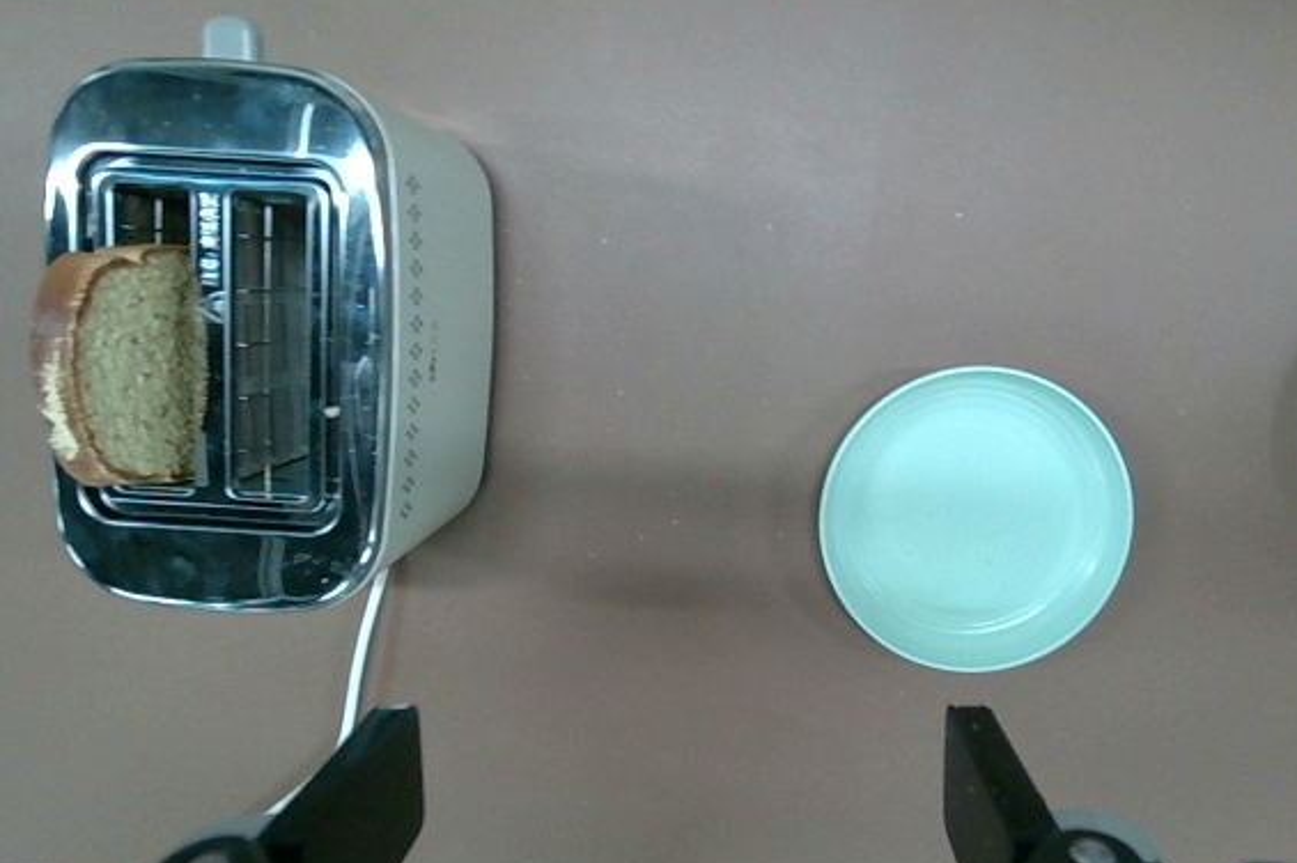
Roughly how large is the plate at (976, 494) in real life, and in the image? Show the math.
Real size ≈ 20.0 cm
Edges: (820, 519), (1132, 519)
Size in the image = 1132 - 820 = 312 px
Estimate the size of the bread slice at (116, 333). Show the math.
Real size ≈ 9.9 cm
Edges: (111, 249), (126, 483)
Size in the image = √((126 - 111)² + (483 - 249)²) = 234 px
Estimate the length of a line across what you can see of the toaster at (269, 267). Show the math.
Real size ≈ 24.4 cm
Edges: (269, 65), (269, 609)
Size in the image = 609 - 65 = 544 px
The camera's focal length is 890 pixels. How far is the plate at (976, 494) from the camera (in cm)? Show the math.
Depth = focal length · real size / size in the image = 890 · 20.0 / 312 = 57.1 cm
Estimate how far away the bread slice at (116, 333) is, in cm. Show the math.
Depth = focal length · real size / size in the image = 890 · 9.9 / 234 = 37.7 cm
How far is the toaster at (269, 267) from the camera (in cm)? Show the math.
Depth = focal length · real size / size in the image = 890 · 24.4 / 544 = 39.9 cm
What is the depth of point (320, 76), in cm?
38.3
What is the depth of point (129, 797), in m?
0.609
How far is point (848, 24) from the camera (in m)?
0.554
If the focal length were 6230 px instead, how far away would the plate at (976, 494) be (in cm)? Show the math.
Depth = focal length · real size / size in the image = 6230 · 20.0 / 312 = 399.4 cm
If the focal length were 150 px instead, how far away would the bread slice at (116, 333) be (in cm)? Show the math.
Depth = focal length · real size / size in the image = 150 · 9.9 / 234 = 6.3 cm
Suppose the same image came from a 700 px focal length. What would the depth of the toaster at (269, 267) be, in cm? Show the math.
Depth = focal length · real size / size in the image = 700 · 24.4 / 544 = 31.4 cm
